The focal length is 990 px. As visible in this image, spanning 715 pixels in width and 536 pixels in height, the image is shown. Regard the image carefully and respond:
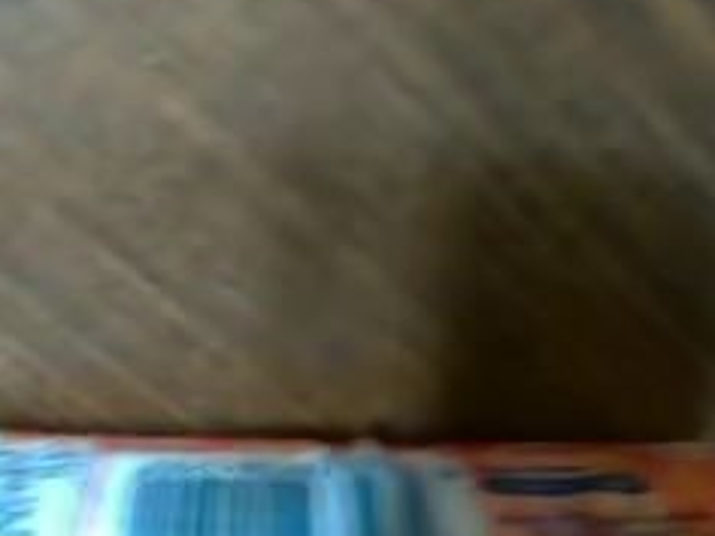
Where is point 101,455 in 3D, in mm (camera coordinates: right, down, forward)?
(-23, 17, 87)

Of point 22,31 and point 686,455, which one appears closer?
point 22,31

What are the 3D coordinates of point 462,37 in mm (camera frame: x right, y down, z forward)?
(8, -18, 79)

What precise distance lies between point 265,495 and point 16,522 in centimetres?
2.0

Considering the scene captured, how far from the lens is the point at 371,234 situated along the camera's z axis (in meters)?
0.087

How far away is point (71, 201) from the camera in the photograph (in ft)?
0.274

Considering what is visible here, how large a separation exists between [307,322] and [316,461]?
0.013m

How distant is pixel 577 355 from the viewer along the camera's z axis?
3.71 inches

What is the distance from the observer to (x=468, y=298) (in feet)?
0.296

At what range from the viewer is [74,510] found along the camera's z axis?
0.077 meters

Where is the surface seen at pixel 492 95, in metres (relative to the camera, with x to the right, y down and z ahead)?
(0.011, -0.014, 0.081)

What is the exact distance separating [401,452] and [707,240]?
0.034m

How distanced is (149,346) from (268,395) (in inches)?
0.48

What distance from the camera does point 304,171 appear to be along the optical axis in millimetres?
83

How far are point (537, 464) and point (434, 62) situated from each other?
3.8cm

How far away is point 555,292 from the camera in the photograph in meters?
0.090

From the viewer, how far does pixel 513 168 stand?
0.084 m

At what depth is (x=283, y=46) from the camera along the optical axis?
0.256 ft
